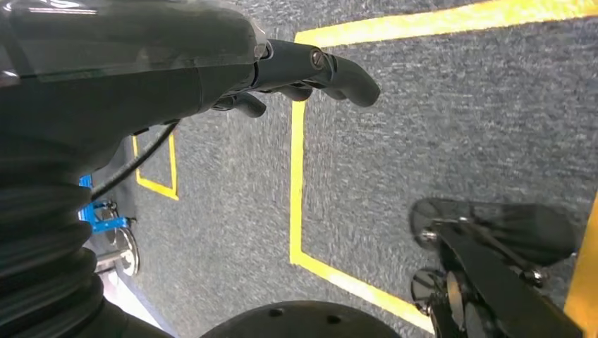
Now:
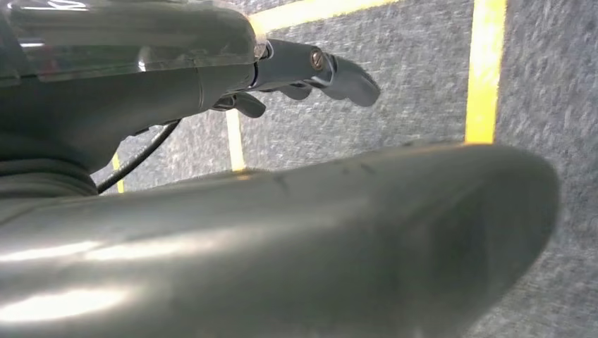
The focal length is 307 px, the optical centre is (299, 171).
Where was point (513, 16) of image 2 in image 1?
out of view
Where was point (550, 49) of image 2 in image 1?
out of view
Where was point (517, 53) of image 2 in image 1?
out of view
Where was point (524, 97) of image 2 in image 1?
out of view
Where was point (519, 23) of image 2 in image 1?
out of view
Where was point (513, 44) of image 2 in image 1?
out of view
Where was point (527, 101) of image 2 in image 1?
out of view
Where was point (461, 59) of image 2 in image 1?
out of view
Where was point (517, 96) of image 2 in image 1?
out of view
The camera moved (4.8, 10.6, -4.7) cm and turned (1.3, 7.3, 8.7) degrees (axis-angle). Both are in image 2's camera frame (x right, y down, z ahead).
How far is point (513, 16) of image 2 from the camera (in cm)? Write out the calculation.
In image 1: out of view, so can't triangulate
Depth by eye: about 33.6 cm
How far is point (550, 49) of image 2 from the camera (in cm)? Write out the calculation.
In image 1: out of view, so can't triangulate
Depth by eye: about 32.5 cm
